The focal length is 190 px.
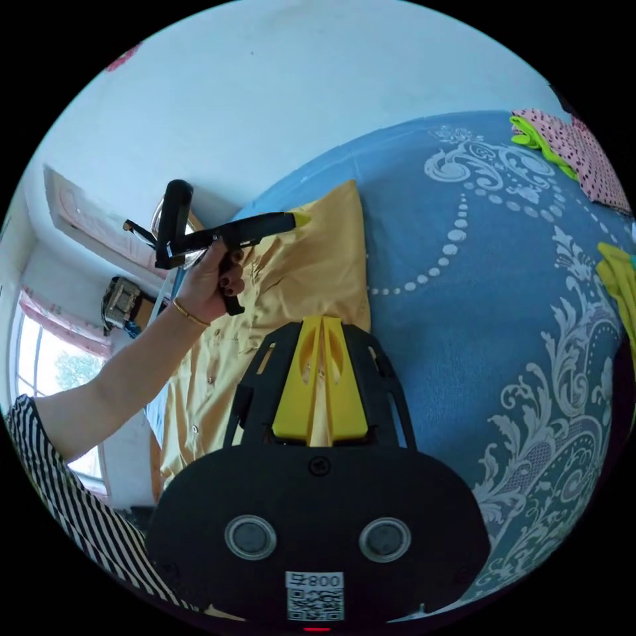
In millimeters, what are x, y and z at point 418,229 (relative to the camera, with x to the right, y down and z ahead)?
(98, -93, 157)

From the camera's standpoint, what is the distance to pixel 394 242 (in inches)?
6.66

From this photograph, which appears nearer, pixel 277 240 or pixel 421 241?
pixel 421 241

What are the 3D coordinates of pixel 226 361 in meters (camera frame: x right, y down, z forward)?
(-0.148, 0.060, 0.265)

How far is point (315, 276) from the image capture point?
205 mm

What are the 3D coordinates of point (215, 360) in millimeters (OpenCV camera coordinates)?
(-183, 65, 289)

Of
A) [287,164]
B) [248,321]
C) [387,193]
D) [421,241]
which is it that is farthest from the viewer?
[287,164]

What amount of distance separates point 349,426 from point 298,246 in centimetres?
22.6

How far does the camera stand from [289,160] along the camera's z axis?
1.349ft

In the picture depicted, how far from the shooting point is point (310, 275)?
0.210 metres

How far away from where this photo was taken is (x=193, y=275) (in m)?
0.173

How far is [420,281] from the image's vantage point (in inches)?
5.57

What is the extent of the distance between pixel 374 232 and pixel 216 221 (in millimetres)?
740

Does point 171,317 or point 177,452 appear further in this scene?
point 177,452

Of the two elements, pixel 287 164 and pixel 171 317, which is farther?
pixel 287 164

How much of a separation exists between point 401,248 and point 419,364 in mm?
110

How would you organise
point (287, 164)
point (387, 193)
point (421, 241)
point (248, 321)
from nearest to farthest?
point (421, 241) → point (387, 193) → point (248, 321) → point (287, 164)

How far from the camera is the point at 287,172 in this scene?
17.75 inches

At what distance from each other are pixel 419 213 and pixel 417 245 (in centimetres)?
4.7

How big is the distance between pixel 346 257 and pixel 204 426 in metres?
0.315

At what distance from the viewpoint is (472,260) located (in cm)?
11.8

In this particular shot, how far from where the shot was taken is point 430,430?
100 millimetres
